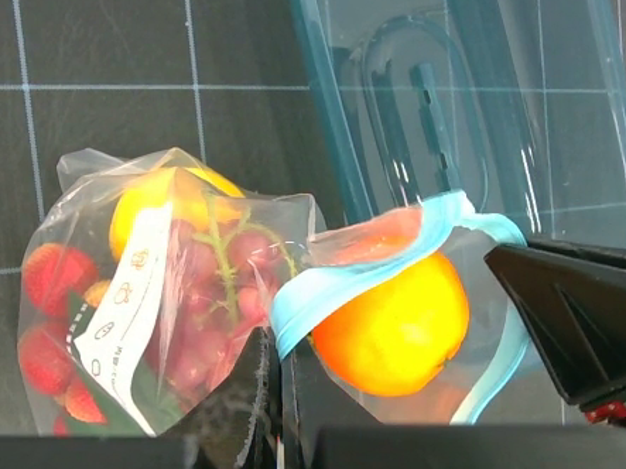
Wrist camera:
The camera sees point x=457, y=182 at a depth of forty-seven centimetres.
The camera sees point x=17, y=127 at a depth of thirty-three centimetres.
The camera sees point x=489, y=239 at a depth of twenty-seven centimetres.
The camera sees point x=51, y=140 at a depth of thirty-four centimetres.
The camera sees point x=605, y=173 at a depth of fifty-four centimetres.
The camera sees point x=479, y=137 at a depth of forty-eight centimetres.
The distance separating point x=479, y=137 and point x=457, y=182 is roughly five centimetres.
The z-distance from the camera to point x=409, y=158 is forty-five centimetres.
